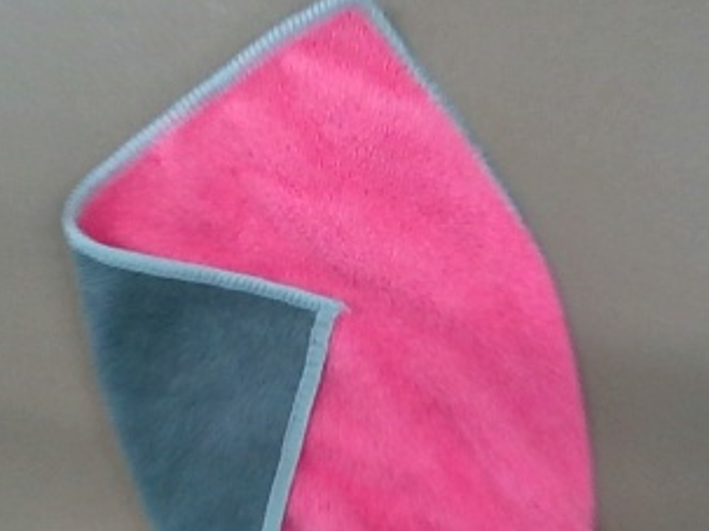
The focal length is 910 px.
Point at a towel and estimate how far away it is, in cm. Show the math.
Location: (331, 352)
Edges: (139, 488), (566, 321)
Size in the image = sqrt((566 - 139)^2 + (488 - 321)^2) = 458 px
Physical size ≈ 16.3 cm
Distance = focal length * physical size / size in the image = 910 * 16.3 / 458 = 32.4 cm
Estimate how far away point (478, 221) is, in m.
0.303
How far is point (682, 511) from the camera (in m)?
0.322
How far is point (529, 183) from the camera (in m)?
0.302
